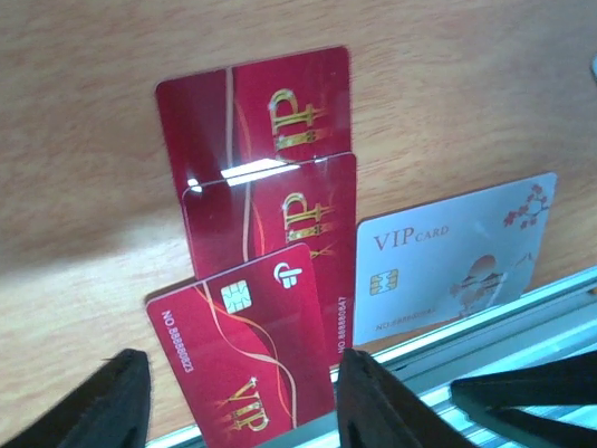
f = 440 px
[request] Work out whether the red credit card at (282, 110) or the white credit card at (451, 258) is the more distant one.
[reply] the white credit card
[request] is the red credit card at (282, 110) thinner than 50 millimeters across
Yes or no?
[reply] yes
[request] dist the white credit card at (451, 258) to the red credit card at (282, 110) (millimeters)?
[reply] ~93 millimeters
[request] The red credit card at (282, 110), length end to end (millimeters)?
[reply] ~53 millimeters
